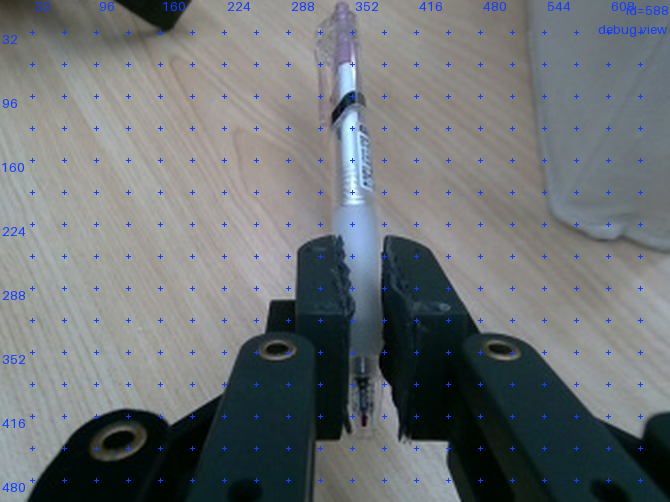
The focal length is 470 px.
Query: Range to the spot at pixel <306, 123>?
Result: 185 mm
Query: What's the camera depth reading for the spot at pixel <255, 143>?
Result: 178 mm
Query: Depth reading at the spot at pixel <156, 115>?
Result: 186 mm
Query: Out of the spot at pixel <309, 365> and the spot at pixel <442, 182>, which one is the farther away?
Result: The spot at pixel <442, 182>
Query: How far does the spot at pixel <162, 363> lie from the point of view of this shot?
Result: 129 mm
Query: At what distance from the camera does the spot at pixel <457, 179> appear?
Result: 170 mm
